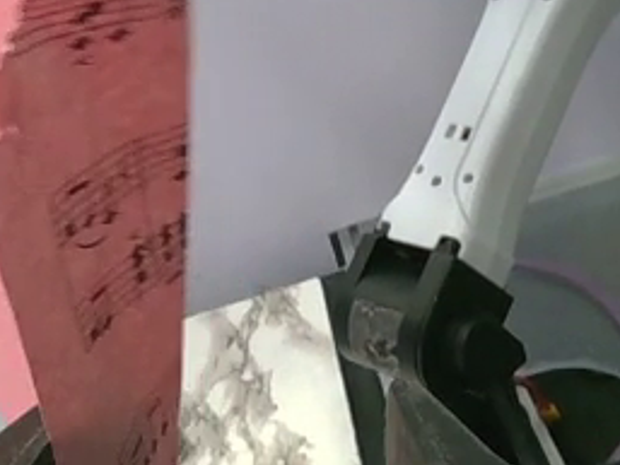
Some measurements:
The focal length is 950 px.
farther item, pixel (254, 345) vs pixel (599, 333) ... Pixel (254, 345)
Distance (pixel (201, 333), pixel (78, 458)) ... 661 millimeters
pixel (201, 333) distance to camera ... 780 millimeters
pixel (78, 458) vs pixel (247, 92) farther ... Pixel (247, 92)
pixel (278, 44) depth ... 757 millimeters
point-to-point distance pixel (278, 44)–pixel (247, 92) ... 47 millimeters
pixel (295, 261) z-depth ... 849 millimeters
